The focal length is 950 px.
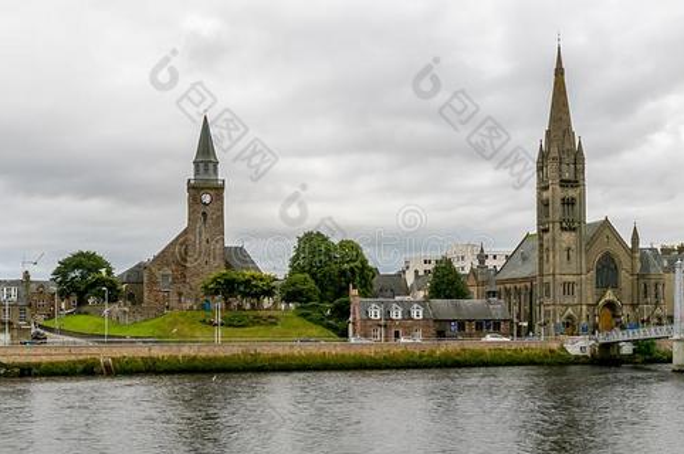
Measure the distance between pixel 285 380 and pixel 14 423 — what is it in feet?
91.9

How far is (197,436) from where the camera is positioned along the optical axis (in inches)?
1831

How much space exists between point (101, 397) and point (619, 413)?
33190 millimetres

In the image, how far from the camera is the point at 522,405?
59.0 metres

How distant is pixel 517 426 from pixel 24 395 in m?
34.4

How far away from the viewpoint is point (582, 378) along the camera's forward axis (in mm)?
79682

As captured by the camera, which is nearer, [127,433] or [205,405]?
[127,433]

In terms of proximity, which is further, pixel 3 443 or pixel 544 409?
pixel 544 409

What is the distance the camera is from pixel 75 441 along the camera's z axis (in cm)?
4530

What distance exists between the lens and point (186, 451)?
42.5m

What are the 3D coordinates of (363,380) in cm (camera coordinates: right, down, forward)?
(178, 1249, 7650)

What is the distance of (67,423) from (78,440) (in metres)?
5.54

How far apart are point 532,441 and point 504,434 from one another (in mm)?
2292

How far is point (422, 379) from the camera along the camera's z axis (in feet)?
255

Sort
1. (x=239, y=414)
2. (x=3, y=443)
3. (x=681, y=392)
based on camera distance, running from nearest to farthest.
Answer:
(x=3, y=443) < (x=239, y=414) < (x=681, y=392)

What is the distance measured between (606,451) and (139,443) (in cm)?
2171

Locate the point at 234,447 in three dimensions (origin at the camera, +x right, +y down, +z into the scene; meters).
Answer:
(-4.95, 10.19, 43.49)

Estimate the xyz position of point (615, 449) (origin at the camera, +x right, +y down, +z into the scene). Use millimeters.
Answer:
(12559, 10214, 43350)

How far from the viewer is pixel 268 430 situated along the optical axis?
158ft

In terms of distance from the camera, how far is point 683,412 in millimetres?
55614

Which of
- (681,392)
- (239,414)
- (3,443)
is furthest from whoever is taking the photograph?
(681,392)

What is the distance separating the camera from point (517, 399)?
2444 inches
